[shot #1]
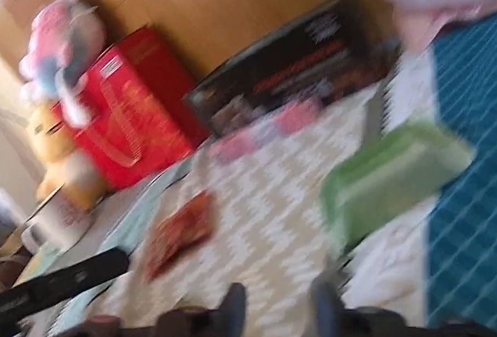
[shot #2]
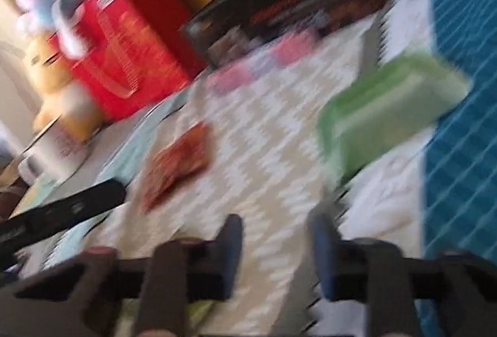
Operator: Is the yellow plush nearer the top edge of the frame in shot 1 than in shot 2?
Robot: no
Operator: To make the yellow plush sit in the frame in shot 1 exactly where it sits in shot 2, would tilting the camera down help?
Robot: yes
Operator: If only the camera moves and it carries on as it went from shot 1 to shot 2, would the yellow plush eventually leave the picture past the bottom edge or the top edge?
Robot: the top edge
